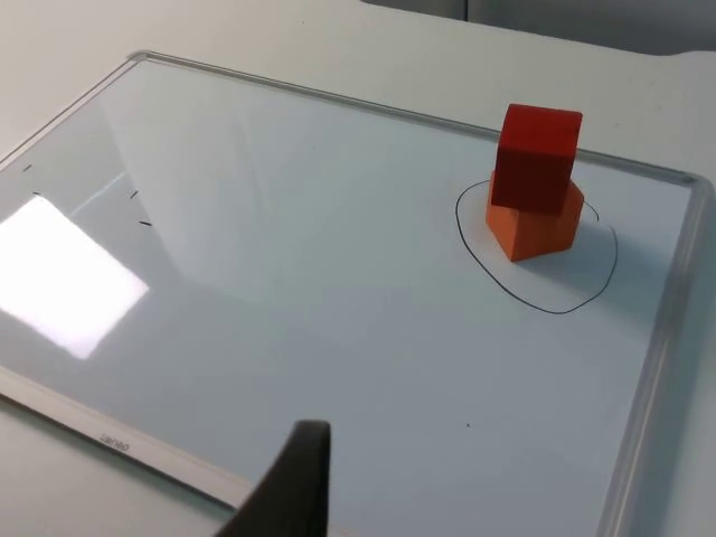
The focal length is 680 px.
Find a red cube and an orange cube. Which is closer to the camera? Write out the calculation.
Red cube: pixel (538, 139), depth ≈ 43.8 cm
Orange cube: pixel (526, 235), depth ≈ 48.9 cm
Depths: 43.8 < 48.9
Closer to the camera: red cube
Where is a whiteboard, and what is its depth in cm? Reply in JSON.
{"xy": [237, 262], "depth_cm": 52.9}
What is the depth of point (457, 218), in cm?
54.4
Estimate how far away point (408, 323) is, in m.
0.476
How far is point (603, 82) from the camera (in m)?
0.671
